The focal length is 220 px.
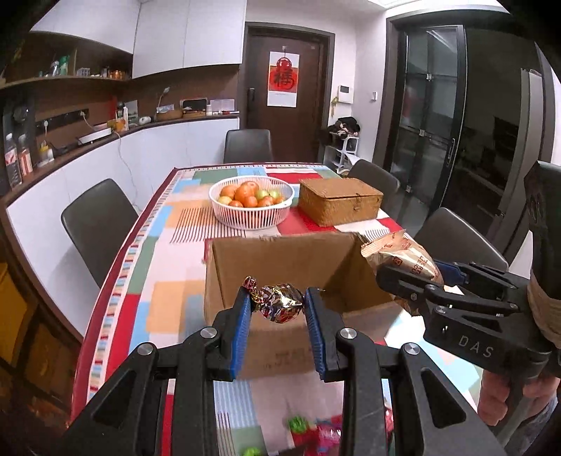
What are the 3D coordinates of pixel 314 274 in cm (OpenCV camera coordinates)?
(6.2, 6.0, 35.5)

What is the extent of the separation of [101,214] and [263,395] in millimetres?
837

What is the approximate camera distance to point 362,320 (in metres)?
0.202

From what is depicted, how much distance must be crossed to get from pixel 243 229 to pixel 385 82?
6.235 ft

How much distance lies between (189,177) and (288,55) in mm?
1966

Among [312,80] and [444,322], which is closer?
[444,322]

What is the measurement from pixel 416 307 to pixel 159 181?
7.180ft

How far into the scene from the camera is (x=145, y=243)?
49.7 centimetres

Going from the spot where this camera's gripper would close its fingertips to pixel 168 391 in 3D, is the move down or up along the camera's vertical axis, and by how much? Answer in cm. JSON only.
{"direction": "down", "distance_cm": 18.0}

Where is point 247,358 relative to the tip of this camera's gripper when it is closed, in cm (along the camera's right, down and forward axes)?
(-3.4, 9.7, 8.0)

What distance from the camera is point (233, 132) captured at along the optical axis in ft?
5.155

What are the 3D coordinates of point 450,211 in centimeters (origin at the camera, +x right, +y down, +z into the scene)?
(60.5, -9.5, 57.6)

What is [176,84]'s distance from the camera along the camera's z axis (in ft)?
5.039

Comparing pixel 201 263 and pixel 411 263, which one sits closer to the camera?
pixel 411 263

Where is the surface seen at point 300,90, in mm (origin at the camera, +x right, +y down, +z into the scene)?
(257, -1667, 2013)

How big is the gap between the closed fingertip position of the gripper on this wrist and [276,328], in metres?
0.069

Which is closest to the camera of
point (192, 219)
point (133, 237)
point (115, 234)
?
point (133, 237)

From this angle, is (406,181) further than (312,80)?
No

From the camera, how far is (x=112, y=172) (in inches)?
41.13

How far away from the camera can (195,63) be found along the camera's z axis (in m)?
1.274

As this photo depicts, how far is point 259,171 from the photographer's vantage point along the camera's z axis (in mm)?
1031

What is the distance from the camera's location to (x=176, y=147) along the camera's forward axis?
167.9 centimetres

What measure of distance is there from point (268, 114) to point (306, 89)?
0.540 metres

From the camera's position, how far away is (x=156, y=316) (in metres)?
0.336

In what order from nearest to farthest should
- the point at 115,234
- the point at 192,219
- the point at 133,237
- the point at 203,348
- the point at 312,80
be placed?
1. the point at 203,348
2. the point at 133,237
3. the point at 192,219
4. the point at 115,234
5. the point at 312,80

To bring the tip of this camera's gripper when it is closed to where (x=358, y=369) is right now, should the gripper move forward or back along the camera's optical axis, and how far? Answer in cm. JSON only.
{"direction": "back", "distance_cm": 7.2}

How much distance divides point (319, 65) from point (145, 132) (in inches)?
78.09
